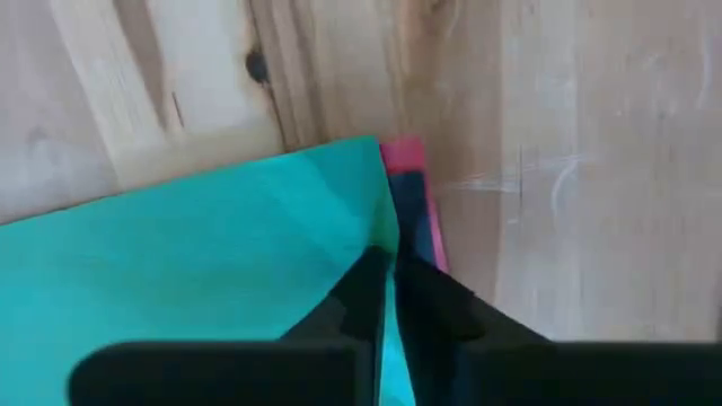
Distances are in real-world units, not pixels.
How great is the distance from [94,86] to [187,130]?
28 millimetres

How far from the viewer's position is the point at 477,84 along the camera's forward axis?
9.5 centimetres

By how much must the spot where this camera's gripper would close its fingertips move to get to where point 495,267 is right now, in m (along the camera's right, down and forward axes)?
(0.030, 0.001, 0.000)

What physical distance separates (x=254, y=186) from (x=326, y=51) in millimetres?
42

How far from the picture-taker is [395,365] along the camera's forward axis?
114mm

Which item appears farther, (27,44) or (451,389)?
(27,44)

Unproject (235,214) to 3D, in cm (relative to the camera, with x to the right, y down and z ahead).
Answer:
(-3.7, 0.4, 10.7)

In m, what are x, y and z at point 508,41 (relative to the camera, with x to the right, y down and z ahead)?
(0.038, -0.041, 0.092)

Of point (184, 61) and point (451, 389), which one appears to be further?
point (184, 61)

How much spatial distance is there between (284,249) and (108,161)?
0.06 meters

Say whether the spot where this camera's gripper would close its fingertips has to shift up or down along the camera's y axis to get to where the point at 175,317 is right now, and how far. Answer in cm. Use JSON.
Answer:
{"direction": "down", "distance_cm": 1.8}

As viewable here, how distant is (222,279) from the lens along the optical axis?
11.3cm

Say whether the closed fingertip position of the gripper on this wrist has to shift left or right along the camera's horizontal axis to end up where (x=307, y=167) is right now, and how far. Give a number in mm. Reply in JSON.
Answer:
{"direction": "left", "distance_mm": 25}

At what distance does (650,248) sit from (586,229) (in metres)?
0.02

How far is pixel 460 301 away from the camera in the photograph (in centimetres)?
7.0

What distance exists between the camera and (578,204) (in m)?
0.10

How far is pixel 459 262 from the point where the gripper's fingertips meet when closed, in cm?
1.9

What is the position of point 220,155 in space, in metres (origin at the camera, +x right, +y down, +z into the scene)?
(-0.040, -0.014, 0.103)

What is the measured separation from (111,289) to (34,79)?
6.4cm

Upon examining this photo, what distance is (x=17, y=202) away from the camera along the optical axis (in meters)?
0.11

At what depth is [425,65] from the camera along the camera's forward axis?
0.311 feet

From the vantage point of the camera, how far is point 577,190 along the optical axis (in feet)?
0.33

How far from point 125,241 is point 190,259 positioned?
0.067 feet

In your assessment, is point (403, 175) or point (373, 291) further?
point (403, 175)

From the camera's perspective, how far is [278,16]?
9.3cm
